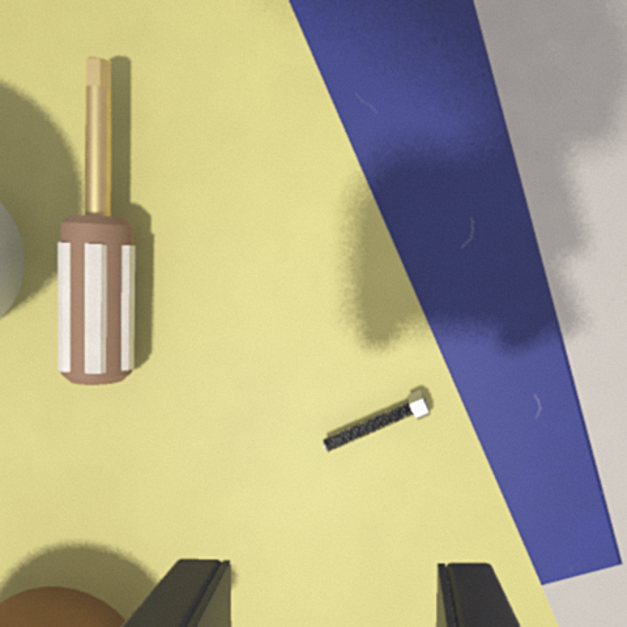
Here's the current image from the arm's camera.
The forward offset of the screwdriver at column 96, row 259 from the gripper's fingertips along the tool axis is 10.5 cm.
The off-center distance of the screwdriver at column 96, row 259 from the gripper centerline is 9.1 cm left.
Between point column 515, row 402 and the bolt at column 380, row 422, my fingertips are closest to the bolt at column 380, row 422.
